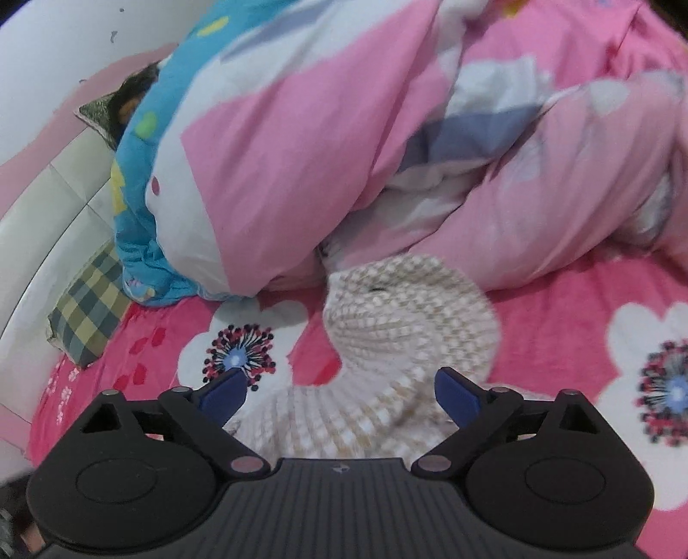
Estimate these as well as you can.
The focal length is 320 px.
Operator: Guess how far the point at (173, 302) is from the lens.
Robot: approximately 22.3 inches
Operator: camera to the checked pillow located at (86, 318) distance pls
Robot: approximately 23.1 inches
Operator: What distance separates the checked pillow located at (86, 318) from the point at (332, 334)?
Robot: approximately 25.3 inches
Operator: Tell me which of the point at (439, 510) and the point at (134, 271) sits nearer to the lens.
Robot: the point at (439, 510)
